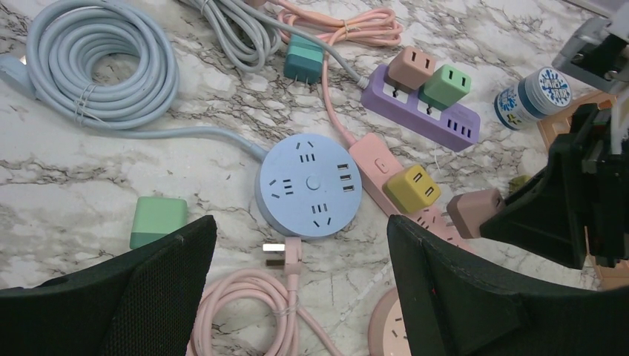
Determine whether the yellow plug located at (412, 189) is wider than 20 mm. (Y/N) Y.
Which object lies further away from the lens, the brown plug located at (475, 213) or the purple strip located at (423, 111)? purple strip
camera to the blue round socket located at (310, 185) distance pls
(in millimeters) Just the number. 322
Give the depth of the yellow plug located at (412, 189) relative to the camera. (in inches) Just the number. 12.2
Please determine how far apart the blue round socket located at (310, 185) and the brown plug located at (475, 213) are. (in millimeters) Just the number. 158
